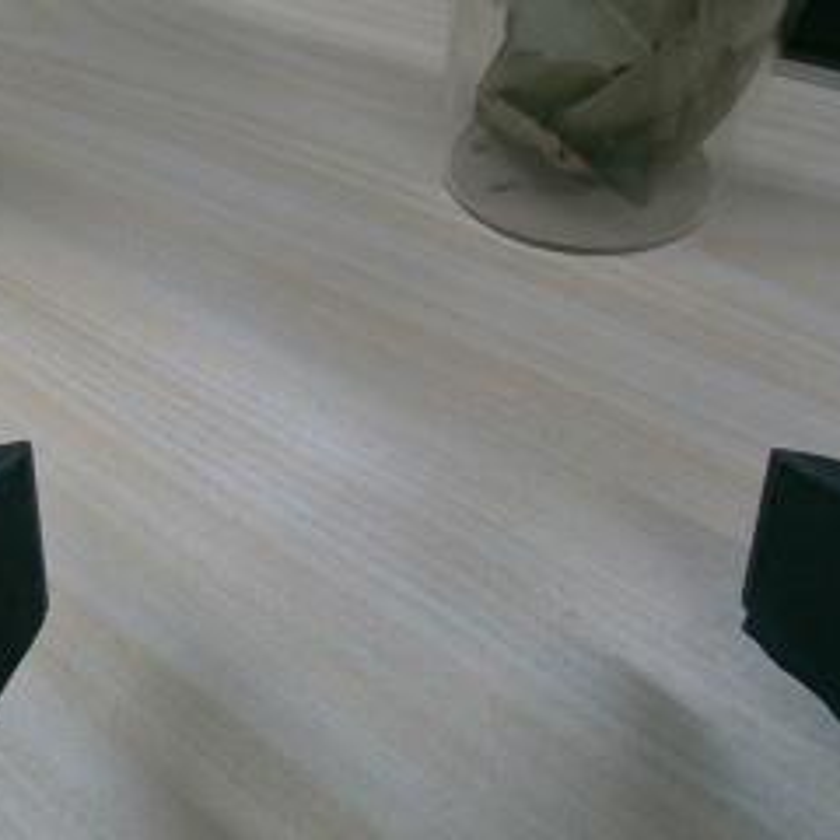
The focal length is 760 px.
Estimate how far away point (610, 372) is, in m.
0.145
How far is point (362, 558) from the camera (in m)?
0.125
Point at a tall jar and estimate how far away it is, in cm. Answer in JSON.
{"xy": [596, 85], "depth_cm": 14.2}
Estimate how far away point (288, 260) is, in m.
0.170
